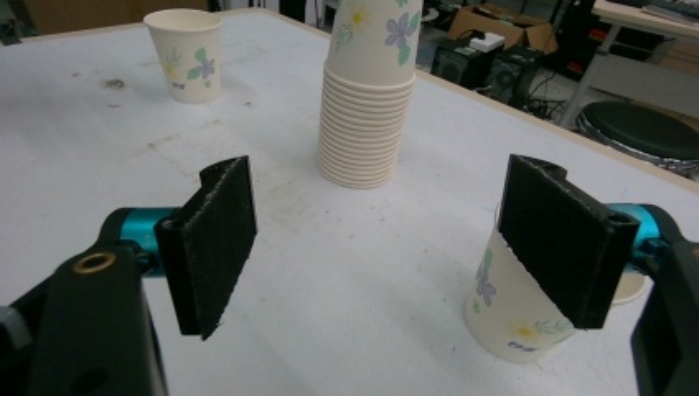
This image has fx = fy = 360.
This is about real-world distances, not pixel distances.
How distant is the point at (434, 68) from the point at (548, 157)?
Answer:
53.8 inches.
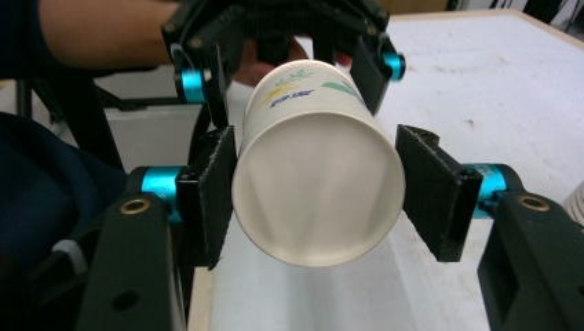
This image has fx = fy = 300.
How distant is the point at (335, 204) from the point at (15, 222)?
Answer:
10.9 inches.
